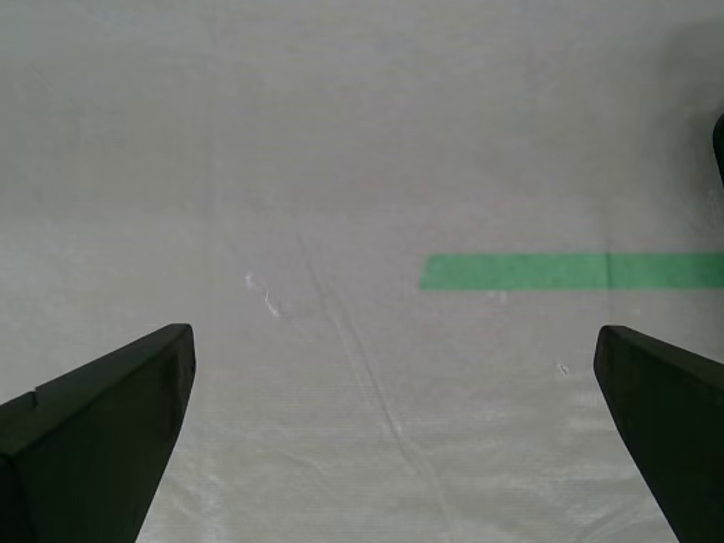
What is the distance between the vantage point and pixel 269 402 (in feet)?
0.874

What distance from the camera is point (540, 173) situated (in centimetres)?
28.4

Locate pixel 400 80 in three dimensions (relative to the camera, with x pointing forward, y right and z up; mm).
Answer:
(291, 21, 104)

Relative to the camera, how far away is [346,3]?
0.974 feet

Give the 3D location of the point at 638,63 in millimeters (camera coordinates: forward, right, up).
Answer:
(294, 151, 113)

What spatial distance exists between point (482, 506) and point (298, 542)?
0.090 m

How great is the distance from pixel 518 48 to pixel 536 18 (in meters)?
0.021

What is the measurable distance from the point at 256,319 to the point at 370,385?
0.217 feet

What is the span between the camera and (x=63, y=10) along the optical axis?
29.6 cm

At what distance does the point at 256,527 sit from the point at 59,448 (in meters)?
0.220

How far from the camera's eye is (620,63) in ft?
0.963

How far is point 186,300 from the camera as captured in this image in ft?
0.896

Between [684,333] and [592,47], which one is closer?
[684,333]

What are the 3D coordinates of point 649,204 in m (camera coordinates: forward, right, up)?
(0.283, 0.150, 0.035)

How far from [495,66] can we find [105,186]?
0.221 metres

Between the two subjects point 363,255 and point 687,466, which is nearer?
point 687,466

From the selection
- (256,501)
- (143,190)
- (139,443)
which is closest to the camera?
(139,443)

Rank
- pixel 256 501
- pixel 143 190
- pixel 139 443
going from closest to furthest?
pixel 139 443 → pixel 256 501 → pixel 143 190

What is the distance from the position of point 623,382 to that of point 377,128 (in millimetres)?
216

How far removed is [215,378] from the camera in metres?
0.268

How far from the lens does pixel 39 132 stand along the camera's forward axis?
28.5 cm

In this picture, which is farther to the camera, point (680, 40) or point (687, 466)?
point (680, 40)

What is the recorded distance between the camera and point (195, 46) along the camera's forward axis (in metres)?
0.293
